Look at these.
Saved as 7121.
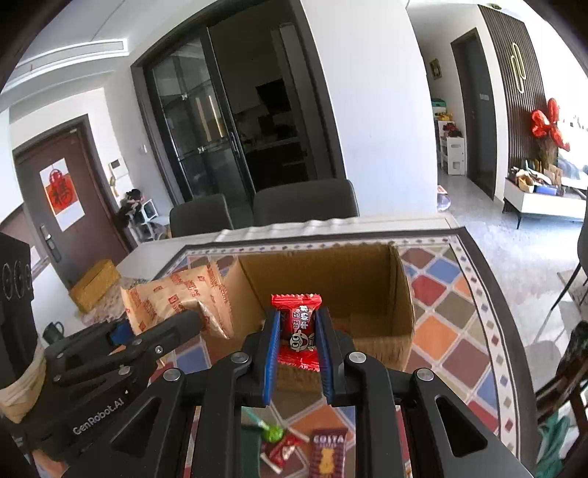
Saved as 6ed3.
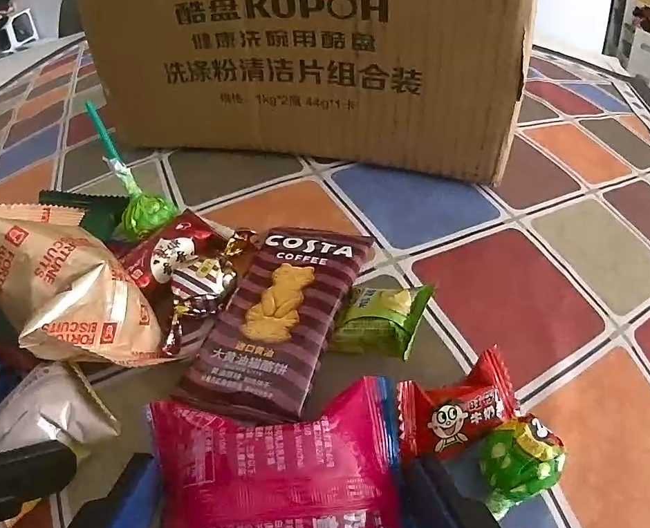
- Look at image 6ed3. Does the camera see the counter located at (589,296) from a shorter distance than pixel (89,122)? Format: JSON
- {"estimate": true}
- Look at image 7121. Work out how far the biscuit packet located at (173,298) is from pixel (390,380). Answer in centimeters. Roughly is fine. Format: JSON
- {"estimate_cm": 14}
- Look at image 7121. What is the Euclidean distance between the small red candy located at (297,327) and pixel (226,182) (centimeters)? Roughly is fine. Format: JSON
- {"estimate_cm": 185}
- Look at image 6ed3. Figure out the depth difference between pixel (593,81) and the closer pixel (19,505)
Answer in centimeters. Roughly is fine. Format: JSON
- {"estimate_cm": 31}
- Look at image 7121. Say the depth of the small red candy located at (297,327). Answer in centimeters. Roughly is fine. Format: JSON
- {"estimate_cm": 11}
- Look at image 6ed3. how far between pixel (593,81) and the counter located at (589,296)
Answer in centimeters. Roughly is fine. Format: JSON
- {"estimate_cm": 38}
